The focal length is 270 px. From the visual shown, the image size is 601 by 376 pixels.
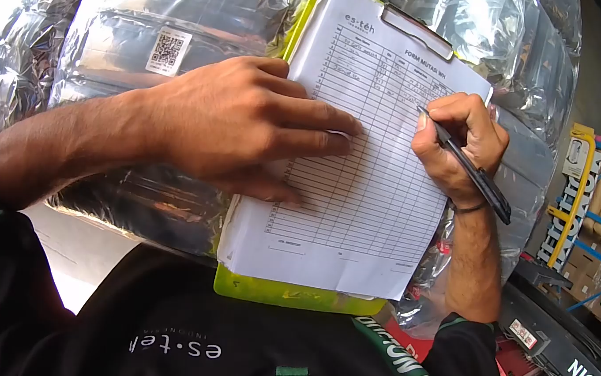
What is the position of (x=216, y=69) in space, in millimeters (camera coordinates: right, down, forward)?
(-58, -81, 168)

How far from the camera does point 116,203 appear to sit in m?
0.22

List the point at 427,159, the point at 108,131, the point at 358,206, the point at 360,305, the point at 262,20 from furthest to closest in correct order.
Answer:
the point at 360,305 → the point at 358,206 → the point at 427,159 → the point at 262,20 → the point at 108,131

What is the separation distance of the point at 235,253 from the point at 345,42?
0.22 metres

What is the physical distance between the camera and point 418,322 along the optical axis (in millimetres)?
377

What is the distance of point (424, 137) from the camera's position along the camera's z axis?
0.22 m

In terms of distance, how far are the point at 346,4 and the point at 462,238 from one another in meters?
0.28

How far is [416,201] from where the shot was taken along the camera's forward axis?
27.3 cm

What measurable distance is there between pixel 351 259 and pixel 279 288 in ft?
0.29

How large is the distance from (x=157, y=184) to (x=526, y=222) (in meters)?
0.56

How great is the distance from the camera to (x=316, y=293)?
305 millimetres

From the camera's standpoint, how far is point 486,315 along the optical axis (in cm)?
28.0

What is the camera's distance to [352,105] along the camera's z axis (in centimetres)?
23.1

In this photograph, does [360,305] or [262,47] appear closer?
[262,47]

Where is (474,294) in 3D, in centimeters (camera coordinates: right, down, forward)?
(22.7, 13.9, 28.3)

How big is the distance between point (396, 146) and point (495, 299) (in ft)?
0.85

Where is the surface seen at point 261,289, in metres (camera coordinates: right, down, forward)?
(-0.045, 0.114, 0.290)

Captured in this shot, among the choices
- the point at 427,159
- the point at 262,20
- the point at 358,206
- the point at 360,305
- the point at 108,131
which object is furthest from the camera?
the point at 360,305

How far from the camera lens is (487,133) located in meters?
0.18

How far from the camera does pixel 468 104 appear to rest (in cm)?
18.6

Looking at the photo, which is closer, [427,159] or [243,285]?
[427,159]

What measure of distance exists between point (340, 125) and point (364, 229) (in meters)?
0.12
